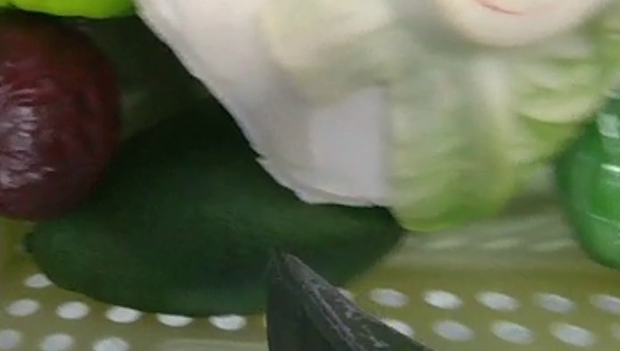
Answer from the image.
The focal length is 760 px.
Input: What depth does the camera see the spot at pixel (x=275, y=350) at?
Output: 0.136 m.
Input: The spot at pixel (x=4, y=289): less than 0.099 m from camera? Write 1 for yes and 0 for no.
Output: 0
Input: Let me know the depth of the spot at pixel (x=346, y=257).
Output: 0.194 m.
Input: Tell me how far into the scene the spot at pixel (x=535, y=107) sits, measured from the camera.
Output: 0.153 m.
